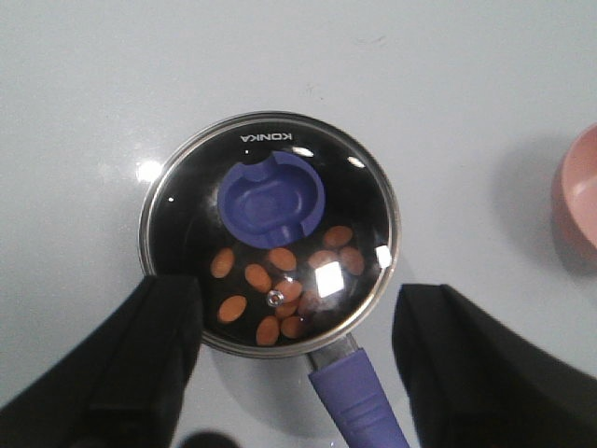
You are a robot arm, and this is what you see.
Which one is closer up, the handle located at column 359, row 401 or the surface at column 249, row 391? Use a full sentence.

Depth-wise, of the handle located at column 359, row 401 and the surface at column 249, row 391, the nearer is the handle located at column 359, row 401.

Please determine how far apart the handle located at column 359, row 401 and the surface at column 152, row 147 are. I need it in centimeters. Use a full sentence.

Between the handle located at column 359, row 401 and the surface at column 152, row 147, the distance is 28.2 centimeters.

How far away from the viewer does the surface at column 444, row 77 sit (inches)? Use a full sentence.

In this image, the depth of the surface at column 444, row 77 is roughly 18.1 inches.

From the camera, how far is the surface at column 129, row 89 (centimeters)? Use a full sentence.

Relative to the camera, the surface at column 129, row 89 sits at a depth of 44.2 centimeters.

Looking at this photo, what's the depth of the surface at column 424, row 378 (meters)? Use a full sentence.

The distance from the camera to the surface at column 424, row 378 is 0.090 meters.

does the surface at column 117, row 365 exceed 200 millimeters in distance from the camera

No

